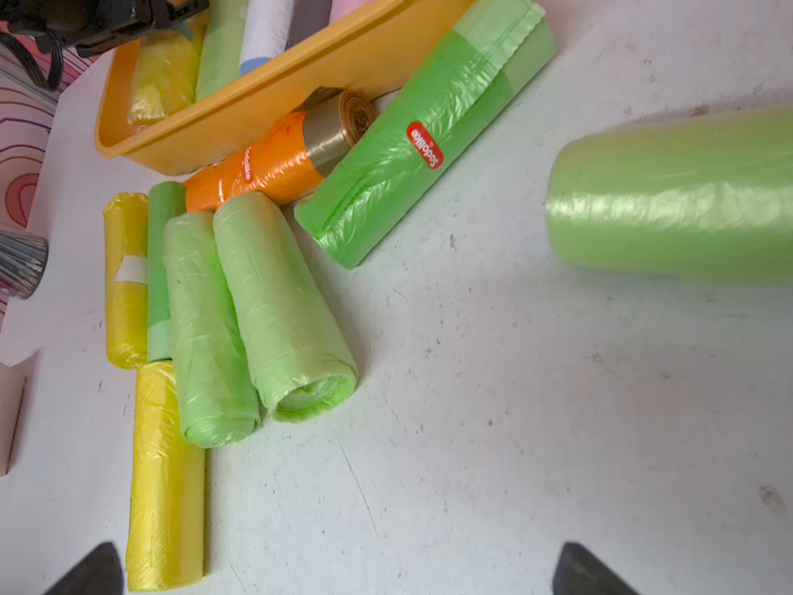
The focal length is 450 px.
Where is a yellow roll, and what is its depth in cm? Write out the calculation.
Location: (167, 498)
Edges: (133, 476), (204, 477)
Span in the image = sqrt((204 - 133)^2 + (477 - 476)^2) = 71 px
Actual span ≈ 4.5 cm
Depth = focal length * actual span / span in the image = 450 * 4.5 / 71 = 28.5 cm
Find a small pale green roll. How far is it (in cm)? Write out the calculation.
Location: (217, 393)
Edges: (191, 213), (224, 444)
Span in the image = sqrt((224 - 191)^2 + (444 - 213)^2) = 233 px
Actual span ≈ 14.8 cm
Depth = focal length * actual span / span in the image = 450 * 14.8 / 233 = 28.6 cm
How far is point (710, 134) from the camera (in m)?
0.151
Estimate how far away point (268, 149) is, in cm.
29.6
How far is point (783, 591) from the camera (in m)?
0.143
